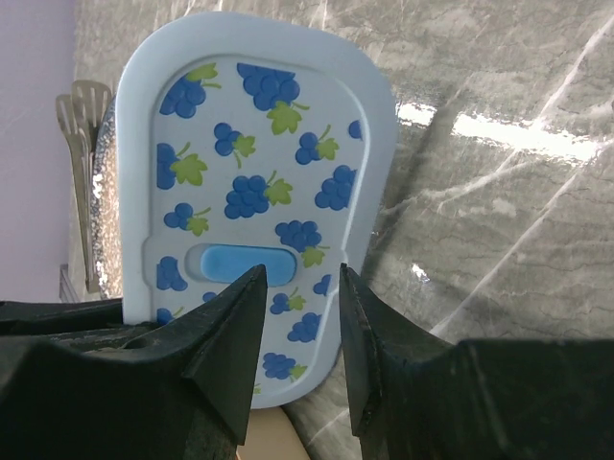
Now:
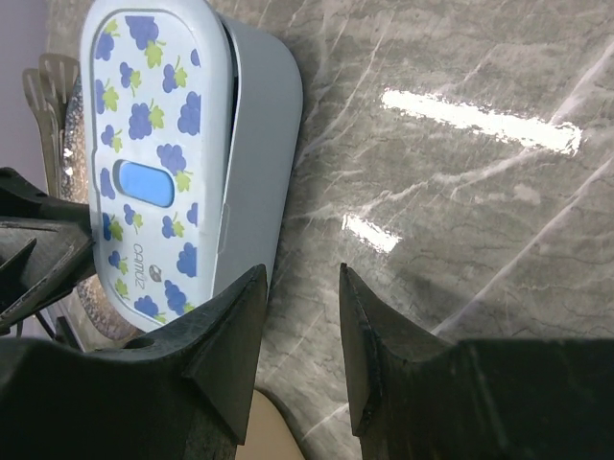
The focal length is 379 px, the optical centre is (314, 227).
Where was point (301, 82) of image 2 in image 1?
hidden
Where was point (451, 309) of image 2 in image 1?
[441, 315]
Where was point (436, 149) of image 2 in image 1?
[423, 168]
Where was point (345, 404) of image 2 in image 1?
[347, 408]
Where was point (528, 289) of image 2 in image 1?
[508, 296]
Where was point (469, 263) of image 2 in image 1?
[455, 272]
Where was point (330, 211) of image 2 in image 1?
hidden
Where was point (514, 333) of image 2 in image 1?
[498, 336]
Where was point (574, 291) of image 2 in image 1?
[548, 297]
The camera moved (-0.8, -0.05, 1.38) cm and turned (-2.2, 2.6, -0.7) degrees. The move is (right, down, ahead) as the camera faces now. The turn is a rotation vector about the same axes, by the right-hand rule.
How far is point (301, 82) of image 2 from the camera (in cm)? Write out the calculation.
Same point in image 1: hidden, so can't triangulate
Depth by eye ~ 18.4 cm
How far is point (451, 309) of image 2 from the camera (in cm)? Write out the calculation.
Same point in image 1: (441, 315)
Lens distortion: small
Without the rotation = (441, 315) rotated by (2.2, -2.6, 0.7) degrees = (420, 300)
Parallax in x = 420 - 451 = -31 px
Pixels from centre = 420 - 314 = 106 px
Depth = (focal length * move right - pixels from centre * move ahead) / parallax = (379 * (-0.8) - 106 * 1.38) / (-31) = (-303.2 - 146.28) / (-31) = -449.48 / (-31) = 14.5 cm
